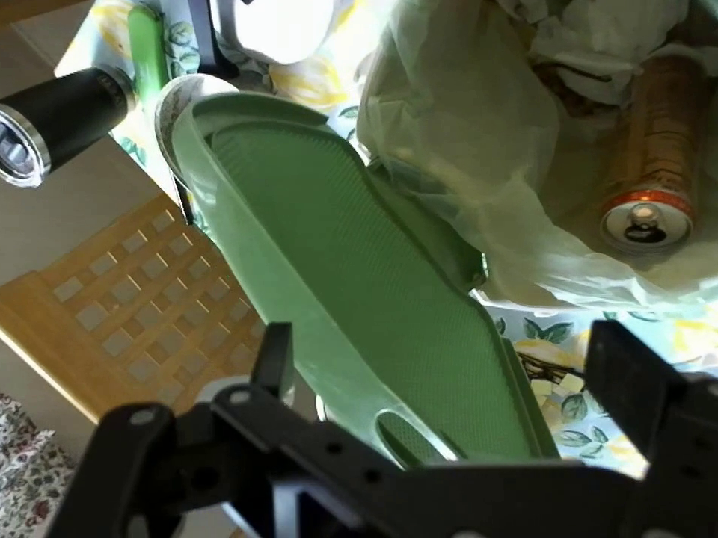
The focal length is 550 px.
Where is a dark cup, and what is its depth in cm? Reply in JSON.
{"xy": [52, 122], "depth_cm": 59.9}
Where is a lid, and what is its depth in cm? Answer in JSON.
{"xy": [351, 261], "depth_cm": 27.9}
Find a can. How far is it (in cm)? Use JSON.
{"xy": [654, 157], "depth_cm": 36.1}
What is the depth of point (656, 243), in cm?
36.4
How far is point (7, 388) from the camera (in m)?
1.284
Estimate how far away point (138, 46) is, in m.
0.636
